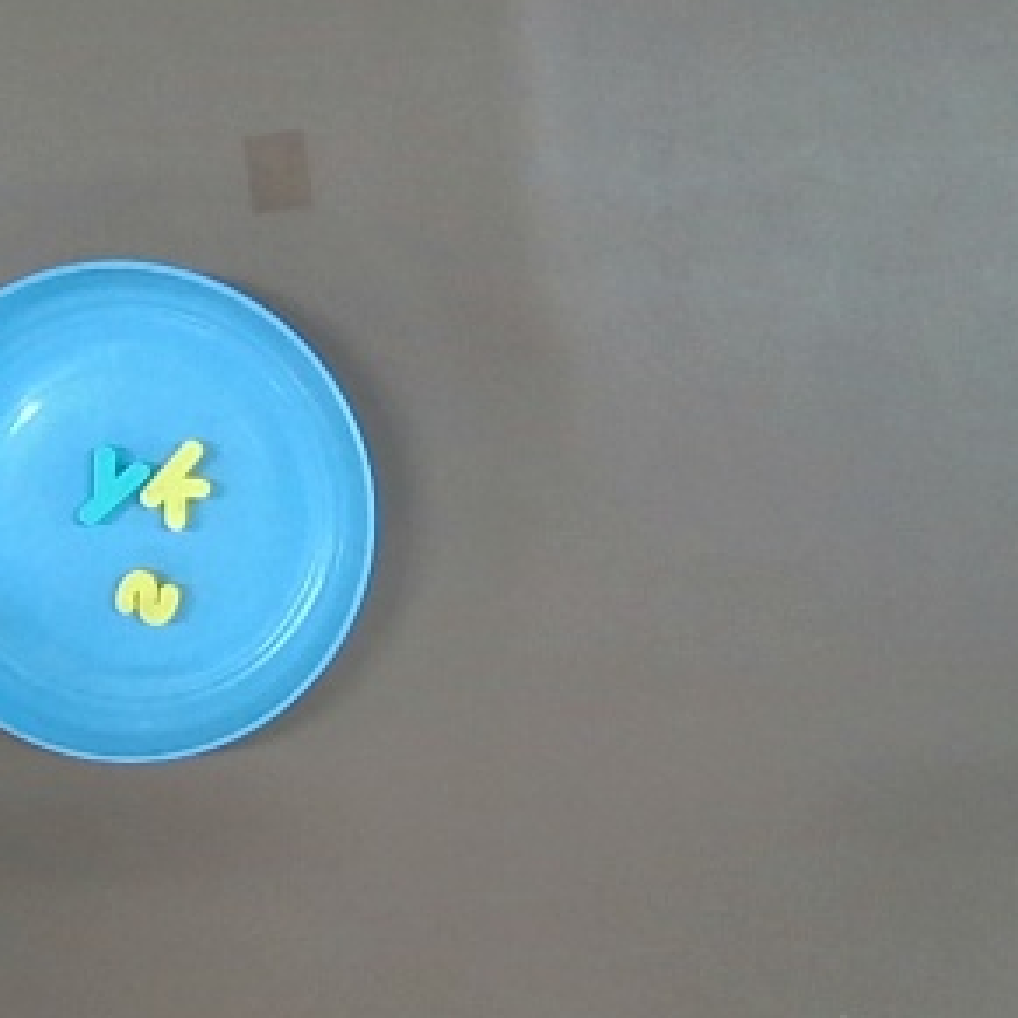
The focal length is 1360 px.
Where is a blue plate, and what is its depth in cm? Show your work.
Position in the image: (131, 358)
Edge pixels: (124, 264), (124, 760)
Apparent span = 760 - 264 = 496 px
Physical span ≈ 19.7 cm
Distance from the camera = focal length * physical span / apparent span = 1360 * 19.7 / 496 = 54.0 cm
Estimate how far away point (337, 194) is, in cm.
53.4
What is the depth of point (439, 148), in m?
0.531
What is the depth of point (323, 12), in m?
0.523
